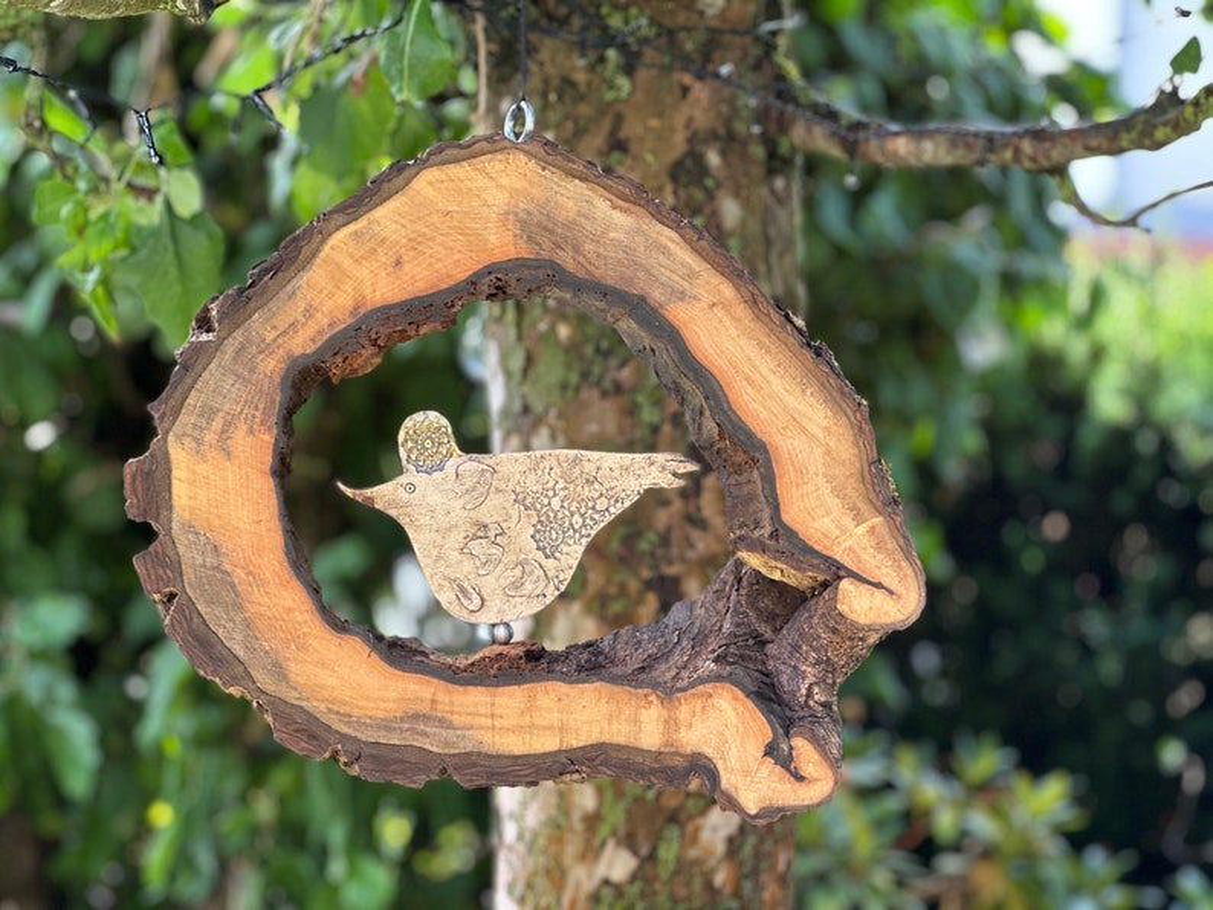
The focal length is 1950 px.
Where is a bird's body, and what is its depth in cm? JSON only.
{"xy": [506, 515], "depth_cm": 63.3}
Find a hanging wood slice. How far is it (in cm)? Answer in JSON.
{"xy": [529, 698], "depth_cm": 61.9}
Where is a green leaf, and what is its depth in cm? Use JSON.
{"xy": [173, 269], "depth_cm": 73.3}
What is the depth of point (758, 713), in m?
0.607
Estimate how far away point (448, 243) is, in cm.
61.1
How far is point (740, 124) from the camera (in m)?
0.791
